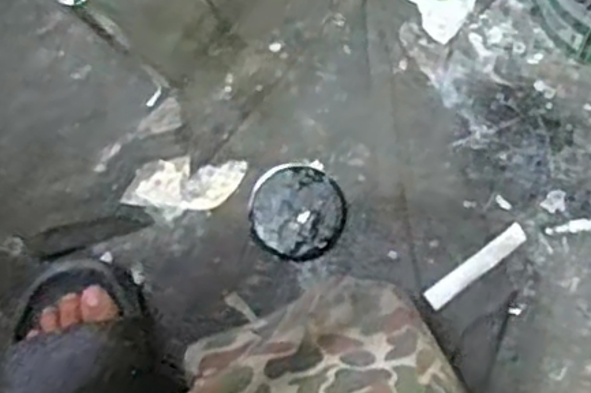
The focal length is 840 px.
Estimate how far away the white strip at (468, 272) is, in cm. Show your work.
Endpoints: (427, 304), (524, 229)
Physical size ~ 10.8 cm
Apparent size = sqrt((524 - 427)**2 + (304 - 229)**2) = 123 px
Distance = focal length * physical size / apparent size = 840 * 10.8 / 123 = 73.8 cm
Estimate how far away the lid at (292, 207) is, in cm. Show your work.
Endpoints: (297, 162), (297, 263)
Physical size ~ 9.2 cm
Apparent size = 263 - 162 = 101 px
Distance = focal length * physical size / apparent size = 840 * 9.2 / 101 = 76.5 cm
